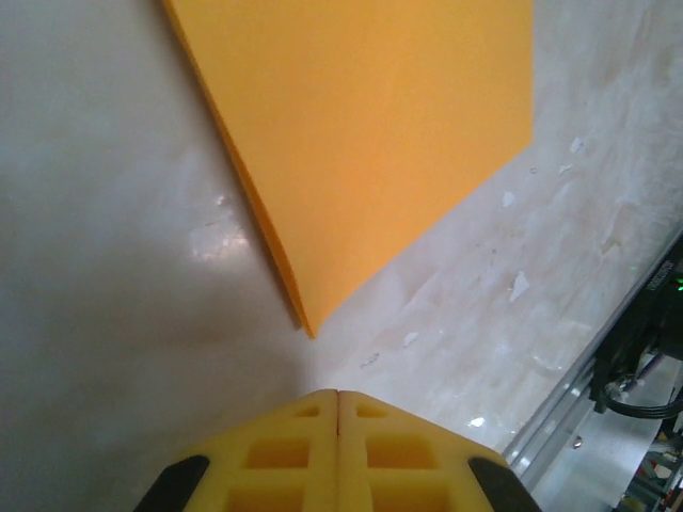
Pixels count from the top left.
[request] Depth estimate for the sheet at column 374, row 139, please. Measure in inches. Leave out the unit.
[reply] 3.4
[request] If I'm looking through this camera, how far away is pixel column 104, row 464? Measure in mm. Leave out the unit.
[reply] 70
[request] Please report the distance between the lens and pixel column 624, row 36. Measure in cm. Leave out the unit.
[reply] 15.5
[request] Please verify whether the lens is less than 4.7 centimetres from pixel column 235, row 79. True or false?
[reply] False
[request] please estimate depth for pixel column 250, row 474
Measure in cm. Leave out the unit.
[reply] 6.1
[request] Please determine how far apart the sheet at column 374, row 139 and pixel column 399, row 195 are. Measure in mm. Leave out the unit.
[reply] 16
